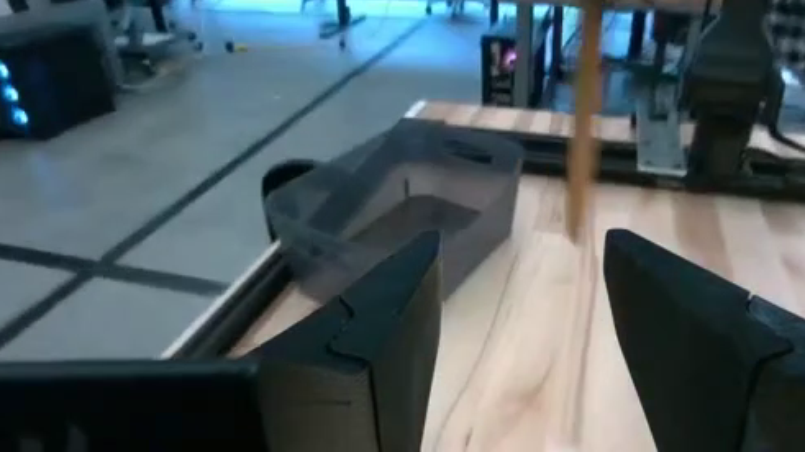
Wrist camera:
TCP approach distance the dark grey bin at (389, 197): 0.402 meters.
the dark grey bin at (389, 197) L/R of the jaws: Left.
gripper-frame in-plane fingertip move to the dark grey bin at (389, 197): Left: 0.100 meters; down: 0.164 meters.
